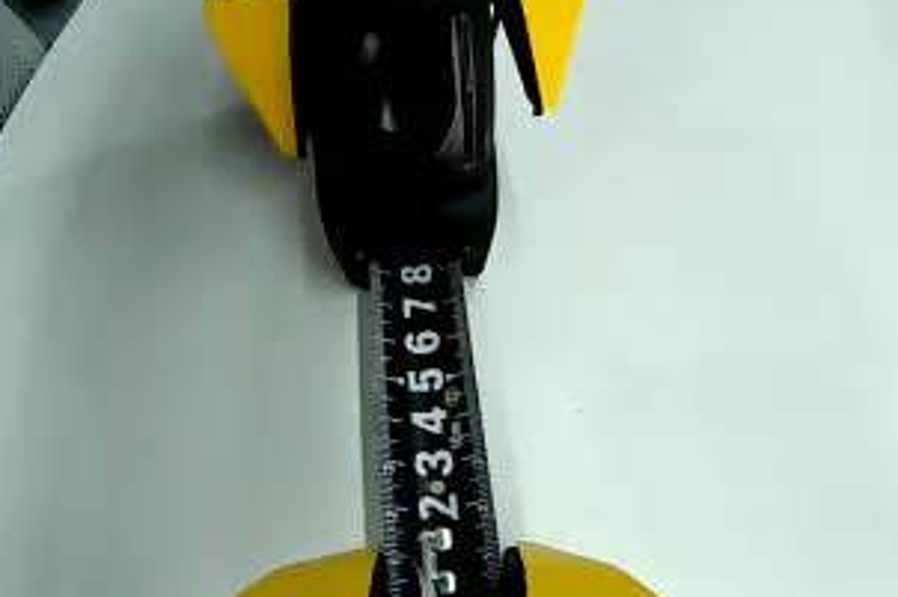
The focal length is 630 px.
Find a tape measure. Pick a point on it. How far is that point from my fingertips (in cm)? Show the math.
Where the fingertips would meet: at (466, 525), depth ≈ 12.5 cm
Tape measure: at (435, 524), depth ≈ 11.7 cm
Forward = object depth − fingertip depth = 11.7 − 12.5 = -0.8 cm
Right of the fingertips ≈ -0.6 cm
Down from the fingertips ≈ -0.5 cm
Total distance = √(forward² + right² + down²) = √((-0.8)² + (-0.6)² + (-0.5)²) = 1.1 cm
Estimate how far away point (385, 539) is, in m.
0.115
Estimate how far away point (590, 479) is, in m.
0.140
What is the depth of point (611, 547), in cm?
12.9
